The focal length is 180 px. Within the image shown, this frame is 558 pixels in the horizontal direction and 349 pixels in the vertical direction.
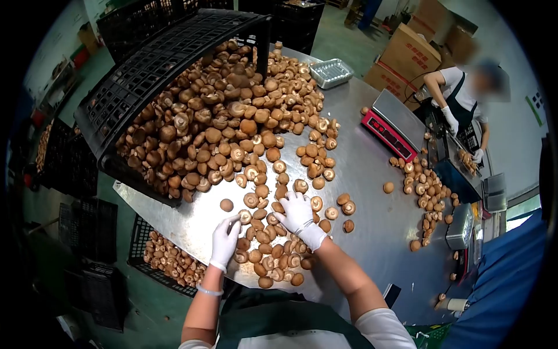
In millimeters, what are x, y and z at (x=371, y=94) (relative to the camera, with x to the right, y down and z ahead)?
(530, -486, 852)

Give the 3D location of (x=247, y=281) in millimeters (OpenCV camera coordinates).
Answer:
(-97, 313, 477)

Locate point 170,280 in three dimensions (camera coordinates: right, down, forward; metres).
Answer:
(-0.583, 0.539, 0.711)

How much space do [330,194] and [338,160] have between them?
0.143 metres

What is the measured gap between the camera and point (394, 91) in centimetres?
170.3

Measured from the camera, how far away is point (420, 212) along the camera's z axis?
2.072 ft

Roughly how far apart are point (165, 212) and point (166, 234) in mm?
75

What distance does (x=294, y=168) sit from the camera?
0.605m

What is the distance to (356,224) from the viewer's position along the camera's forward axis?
0.563 metres

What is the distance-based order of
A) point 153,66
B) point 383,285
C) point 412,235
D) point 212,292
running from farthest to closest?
point 412,235 → point 383,285 → point 212,292 → point 153,66

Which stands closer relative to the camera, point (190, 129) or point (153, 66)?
point (153, 66)

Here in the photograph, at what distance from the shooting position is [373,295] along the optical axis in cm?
28.2

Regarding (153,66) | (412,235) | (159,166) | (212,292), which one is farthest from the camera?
(412,235)

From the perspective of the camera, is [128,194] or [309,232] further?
[128,194]

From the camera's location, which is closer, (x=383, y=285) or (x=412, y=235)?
(x=383, y=285)

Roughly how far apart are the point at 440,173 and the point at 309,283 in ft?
2.931

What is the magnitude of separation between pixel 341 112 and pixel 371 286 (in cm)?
69.2

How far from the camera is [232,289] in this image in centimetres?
82.6

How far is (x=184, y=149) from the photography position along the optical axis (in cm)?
47.6

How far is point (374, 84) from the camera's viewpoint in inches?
69.17

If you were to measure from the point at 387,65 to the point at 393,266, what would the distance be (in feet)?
6.515

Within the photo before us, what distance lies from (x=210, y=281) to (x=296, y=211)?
28.5cm

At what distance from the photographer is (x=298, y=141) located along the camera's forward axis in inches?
25.36
